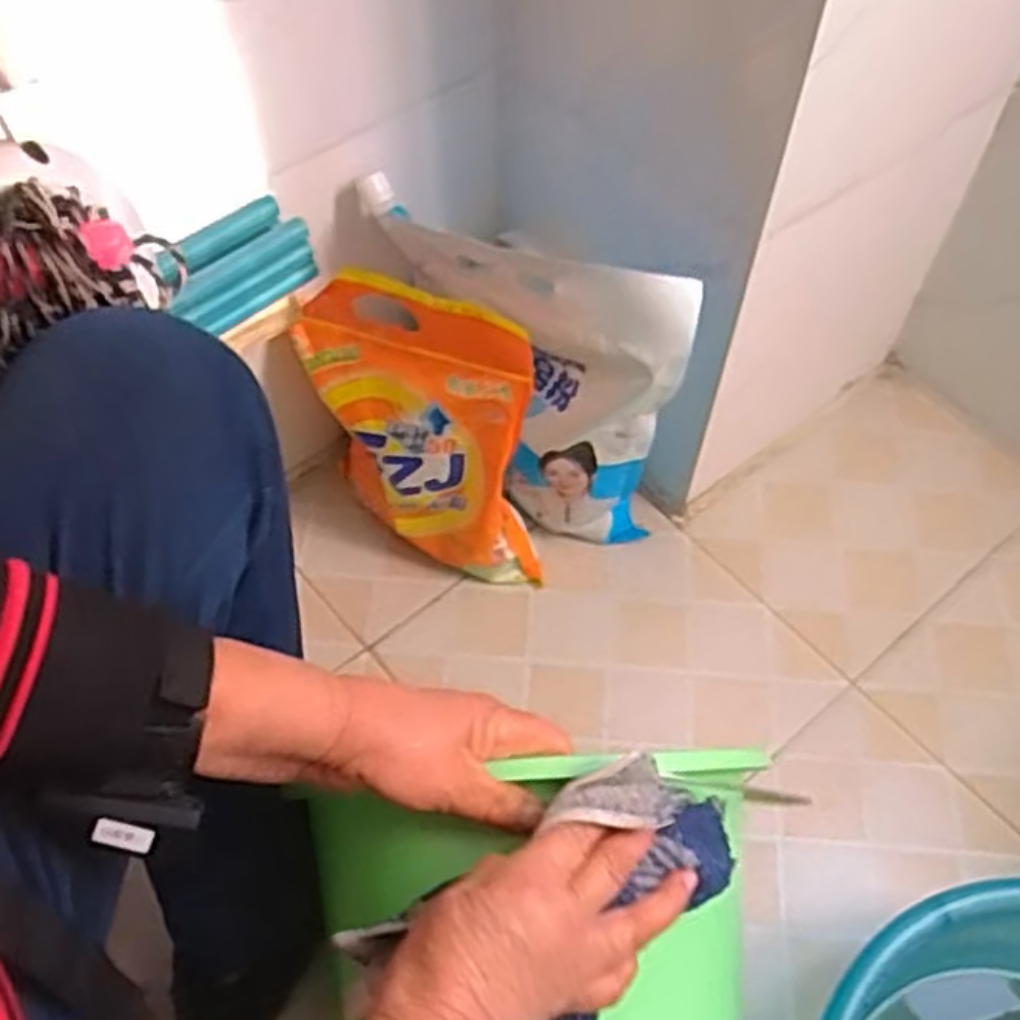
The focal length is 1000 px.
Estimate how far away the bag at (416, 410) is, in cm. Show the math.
Edge pixels: (330, 279), (540, 584)
Physical size ≈ 30.4 cm
Size in pixels = √((540 − 330)² + (584 − 279)²) = 370 px
Distance from the camera = focal length × physical size / size in pixels = 1000 × 30.4 / 370 = 82.2 cm
